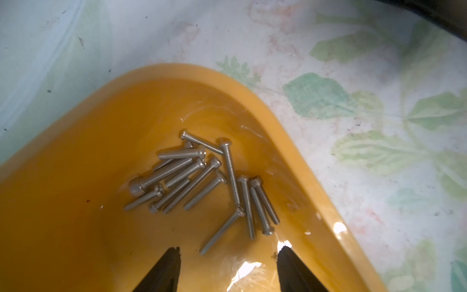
Please say distance from gripper finger tip until the screws at pixel [206, 191]. Answer in centimetres.
about 4.0 centimetres
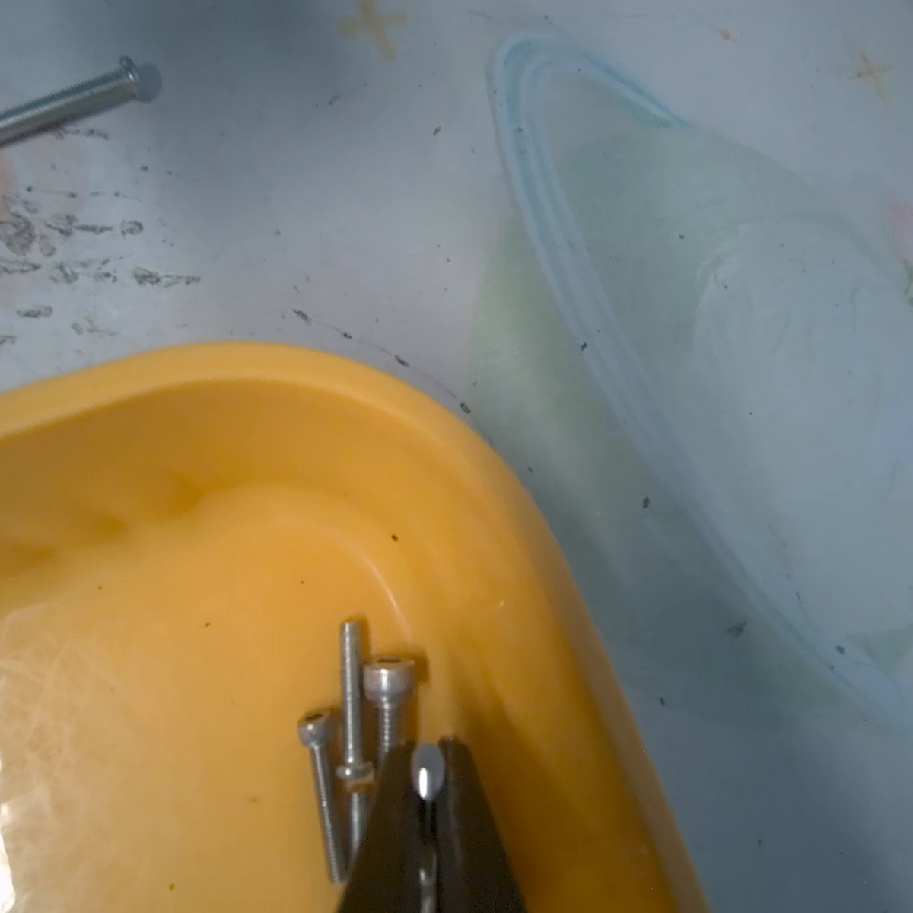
Please say distance from gripper finger tip until the screw at pixel [427, 771]. Answer in centimetres.
about 1.0 centimetres
